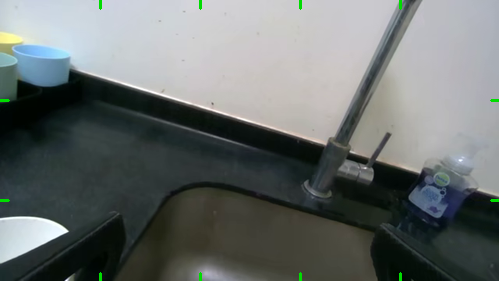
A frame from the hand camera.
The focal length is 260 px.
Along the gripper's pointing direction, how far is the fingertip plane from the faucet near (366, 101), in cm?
~29.8 cm
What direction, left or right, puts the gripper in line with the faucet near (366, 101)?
Right
